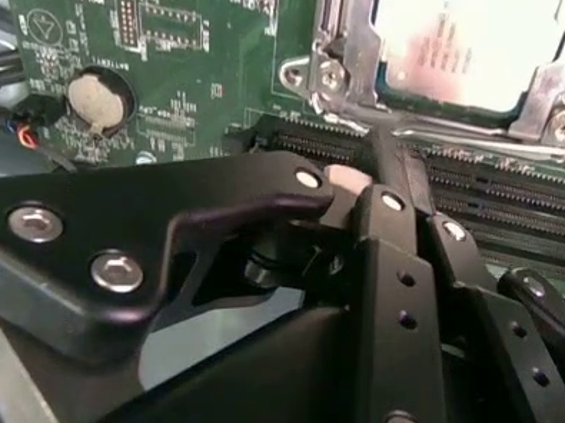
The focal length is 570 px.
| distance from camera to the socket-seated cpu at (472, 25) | 14 cm |
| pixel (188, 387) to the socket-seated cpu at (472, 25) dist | 12 cm |
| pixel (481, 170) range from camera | 18 cm |
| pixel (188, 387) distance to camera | 7 cm |
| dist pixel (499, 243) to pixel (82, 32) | 16 cm |
